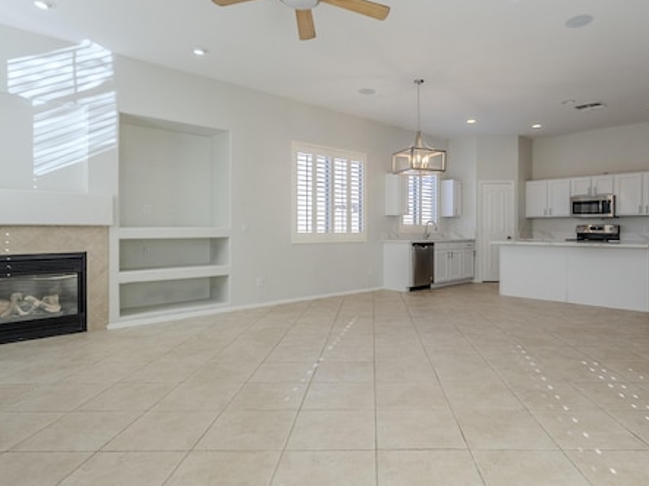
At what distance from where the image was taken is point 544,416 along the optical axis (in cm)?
230

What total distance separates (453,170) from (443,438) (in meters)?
7.66

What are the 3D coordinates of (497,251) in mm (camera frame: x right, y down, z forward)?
(3835, 177, 8411)

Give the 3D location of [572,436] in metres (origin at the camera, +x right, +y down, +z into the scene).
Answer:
(1.36, 1.06, 2.05)

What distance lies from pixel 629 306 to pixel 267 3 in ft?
19.4

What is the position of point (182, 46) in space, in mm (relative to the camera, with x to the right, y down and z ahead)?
(-1551, -2214, 4694)

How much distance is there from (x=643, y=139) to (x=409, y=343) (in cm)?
683

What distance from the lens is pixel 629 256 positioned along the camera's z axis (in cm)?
520

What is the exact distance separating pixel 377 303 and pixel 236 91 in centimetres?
376

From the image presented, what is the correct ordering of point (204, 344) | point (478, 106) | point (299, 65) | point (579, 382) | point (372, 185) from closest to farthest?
1. point (579, 382)
2. point (204, 344)
3. point (299, 65)
4. point (478, 106)
5. point (372, 185)

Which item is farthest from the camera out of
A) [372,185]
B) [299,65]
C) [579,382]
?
[372,185]

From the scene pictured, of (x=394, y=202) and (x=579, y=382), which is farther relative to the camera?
(x=394, y=202)

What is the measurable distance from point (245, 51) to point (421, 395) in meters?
4.14

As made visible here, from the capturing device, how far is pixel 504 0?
3.34 metres

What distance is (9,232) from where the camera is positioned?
179 inches

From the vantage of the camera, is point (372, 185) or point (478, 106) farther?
point (372, 185)

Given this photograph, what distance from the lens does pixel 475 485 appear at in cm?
172

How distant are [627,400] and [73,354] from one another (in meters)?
4.57

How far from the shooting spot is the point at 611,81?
5.04m

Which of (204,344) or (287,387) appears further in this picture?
(204,344)

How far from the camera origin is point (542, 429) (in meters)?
2.15

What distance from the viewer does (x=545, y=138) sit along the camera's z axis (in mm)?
8514

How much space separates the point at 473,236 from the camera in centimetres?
846
